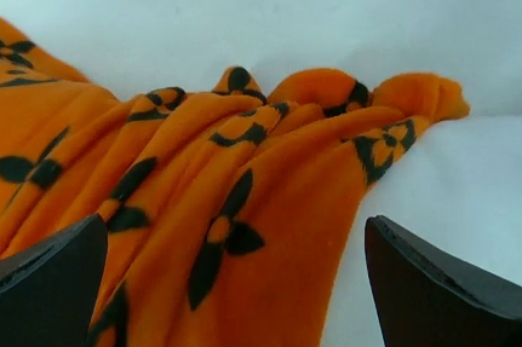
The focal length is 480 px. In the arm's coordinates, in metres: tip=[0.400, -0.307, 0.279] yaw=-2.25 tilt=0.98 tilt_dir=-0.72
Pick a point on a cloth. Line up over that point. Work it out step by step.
Cloth: pixel (227, 189)
Where the gripper would land: (236, 222)
Gap right in the image ≈ -0.005 m
Gap up in the image ≈ 0.014 m
Image right, in the arm's axes = (cos(yaw), sin(yaw)) = (cos(-2.25), sin(-2.25)) = (-0.628, -0.778)
Image up, in the arm's axes = (-sin(yaw), cos(yaw)) = (0.778, -0.628)
Move = gap right × image right + gap up × image up = -0.005 × (-0.628, -0.778) + 0.014 × (0.778, -0.628) = (0.014, -0.005) m
New position = tip + move = (0.400, -0.307) + (0.014, -0.005) = (0.414, -0.312) m
Distance to move = √(0.014² + (-0.005)²) = 0.015 m
Lined up already (within 0.02 m)? 0.015 < 0.02, so yes
